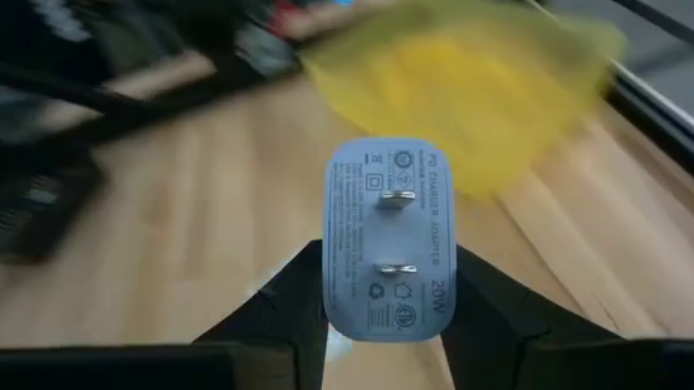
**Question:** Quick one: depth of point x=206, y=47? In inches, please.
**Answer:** 20.5

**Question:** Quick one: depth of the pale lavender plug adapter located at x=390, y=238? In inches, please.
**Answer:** 3.3

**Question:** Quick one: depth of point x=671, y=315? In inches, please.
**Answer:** 10.0

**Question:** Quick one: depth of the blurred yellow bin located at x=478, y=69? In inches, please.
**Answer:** 18.4

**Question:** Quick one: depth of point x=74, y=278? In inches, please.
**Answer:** 16.9

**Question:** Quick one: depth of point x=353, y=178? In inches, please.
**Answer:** 3.4

